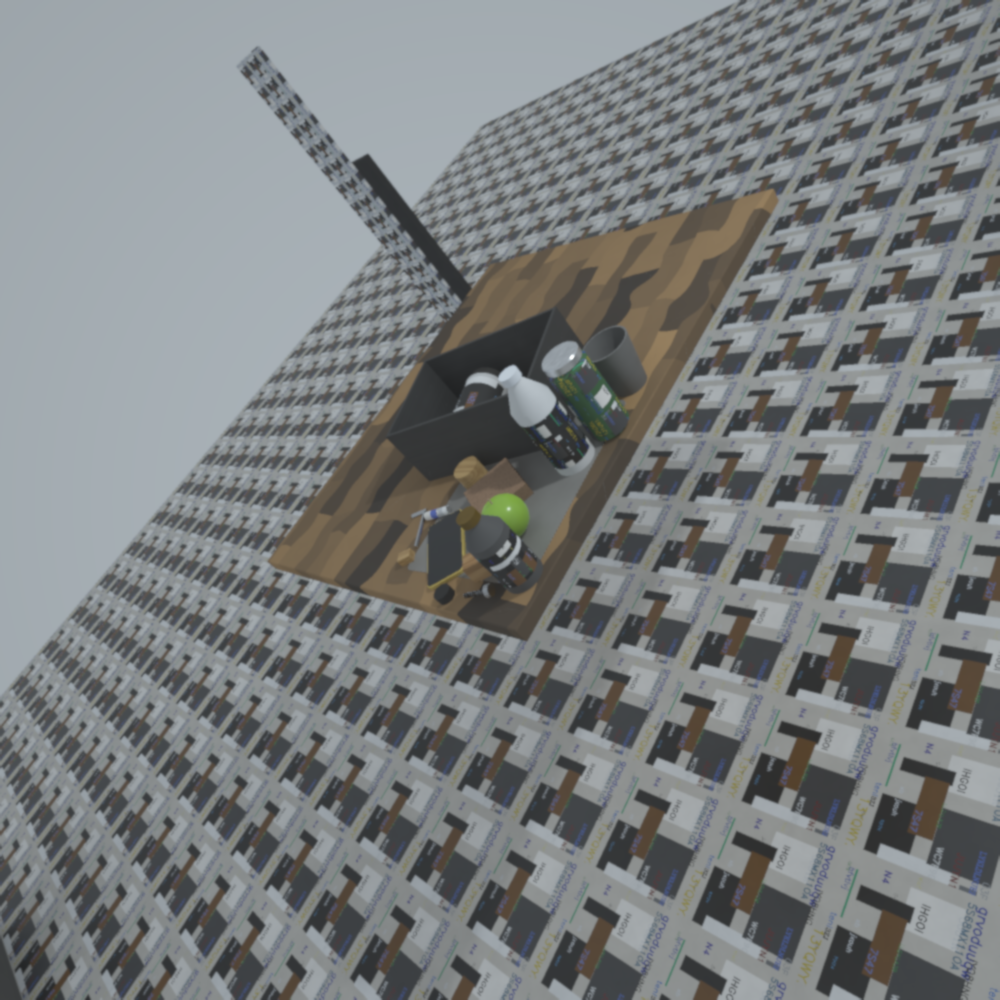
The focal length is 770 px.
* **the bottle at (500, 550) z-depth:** 39.1 in.
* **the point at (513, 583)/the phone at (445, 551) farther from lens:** The phone at (445, 551).
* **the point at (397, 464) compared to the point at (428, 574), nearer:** The point at (428, 574).
